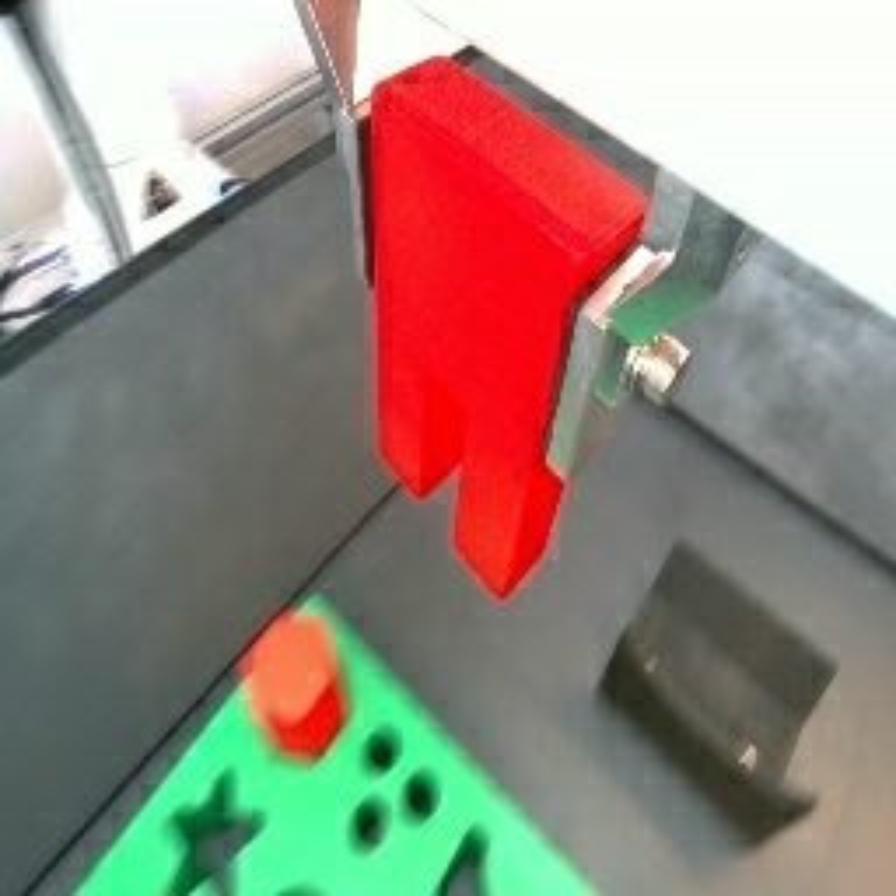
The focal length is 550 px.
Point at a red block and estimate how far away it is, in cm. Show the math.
Position in the image: (295, 680)
Opposite edges: (250, 694), (340, 679)
Span in pixels = √((340 - 250)² + (694 - 679)²) = 91 px
Actual span ≈ 4.9 cm
Depth = focal length × actual span / span in pixels = 550 × 4.9 / 91 = 29.6 cm
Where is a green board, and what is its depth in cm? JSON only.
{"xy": [390, 806], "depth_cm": 32.3}
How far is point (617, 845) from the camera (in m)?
0.356
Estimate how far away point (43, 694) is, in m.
0.348
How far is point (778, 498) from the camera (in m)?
0.484
